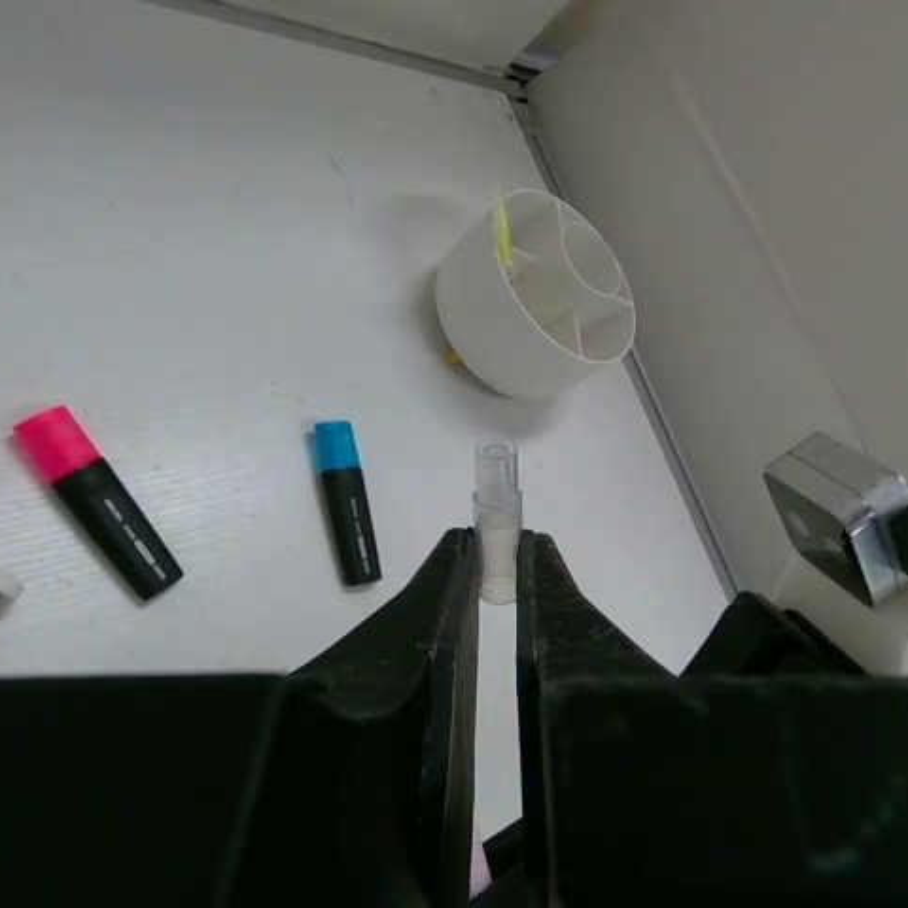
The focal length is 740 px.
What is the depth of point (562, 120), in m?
0.848
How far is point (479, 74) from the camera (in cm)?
76.9
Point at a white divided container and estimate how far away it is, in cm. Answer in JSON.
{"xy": [534, 326], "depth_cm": 51.5}
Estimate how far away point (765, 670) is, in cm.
22.6
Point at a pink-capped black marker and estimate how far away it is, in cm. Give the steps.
Pixel: (63, 453)
Edges: (34, 416), (165, 588)
Size in the image = √((165 - 34)² + (588 - 416)²) = 216 px
Physical size ≈ 10.3 cm
Distance from the camera = focal length · physical size / size in the image = 740 · 10.3 / 216 = 35.3 cm
